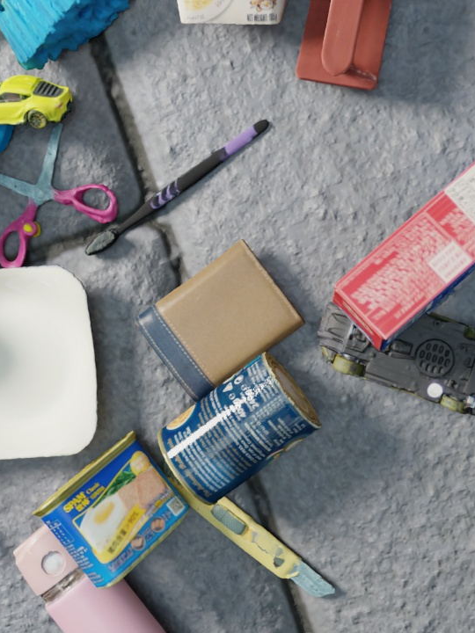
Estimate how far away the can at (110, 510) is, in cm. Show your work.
Edges: (69, 554), (162, 473)
Physical size across the view ≈ 10.1 cm
Size in pixels = √((162 − 69)² + (554 − 473)²) = 123 px
Focal length ≈ 810 px
Depth = focal length × physical size / size in pixels = 810 × 10.1 / 123 = 66.5 cm
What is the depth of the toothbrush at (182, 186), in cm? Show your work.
Edges: (85, 253), (269, 122)
Physical size across the view ≈ 18.7 cm
Size in pixels = √((269 − 85)² + (253 − 122)²) = 226 px
Depth = focal length × physical size / size in pixels = 810 × 18.7 / 226 = 67.0 cm
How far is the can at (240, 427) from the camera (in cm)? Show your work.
Edges: (173, 474), (298, 385)
Physical size across the view ≈ 12.2 cm
Size in pixels = √((298 − 173)² + (474 − 385)²) = 153 px
Depth = focal length × physical size / size in pixels = 810 × 12.2 / 153 = 64.6 cm
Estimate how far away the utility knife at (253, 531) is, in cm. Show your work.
Edges: (177, 478), (323, 596)
Physical size across the view ≈ 16.0 cm
Size in pixels = √((323 − 177)² + (596 − 478)²) = 188 px
Depth = focal length × physical size / size in pixels = 810 × 16.0 / 188 = 68.9 cm
